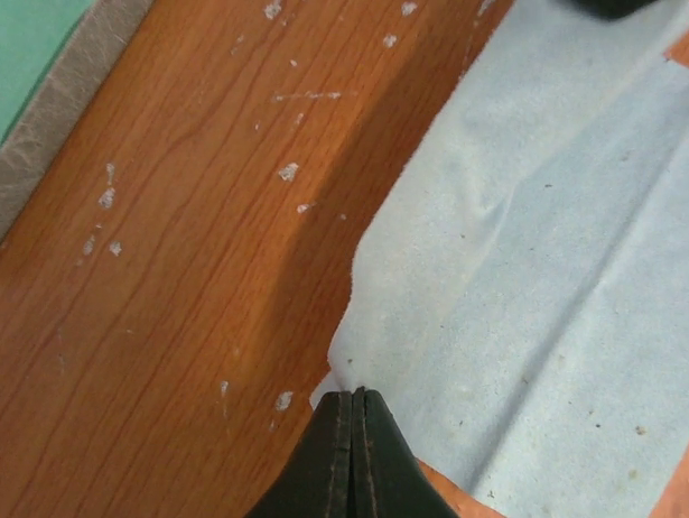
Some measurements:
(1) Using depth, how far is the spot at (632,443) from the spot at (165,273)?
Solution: approx 14.0 centimetres
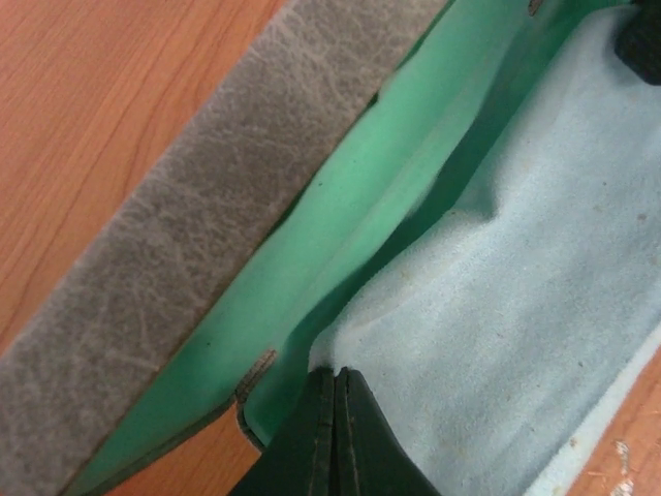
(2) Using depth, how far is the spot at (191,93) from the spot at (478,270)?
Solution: approx 12.5 centimetres
